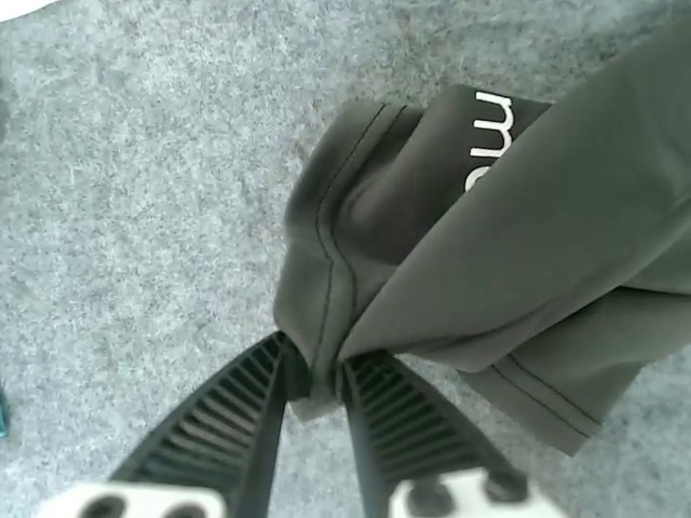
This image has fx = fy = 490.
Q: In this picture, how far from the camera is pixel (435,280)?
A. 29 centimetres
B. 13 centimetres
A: B. 13 centimetres
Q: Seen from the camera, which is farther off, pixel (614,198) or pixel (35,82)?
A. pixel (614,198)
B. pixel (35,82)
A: B. pixel (35,82)
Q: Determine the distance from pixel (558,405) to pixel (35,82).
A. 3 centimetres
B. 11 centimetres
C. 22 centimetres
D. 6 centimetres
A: C. 22 centimetres
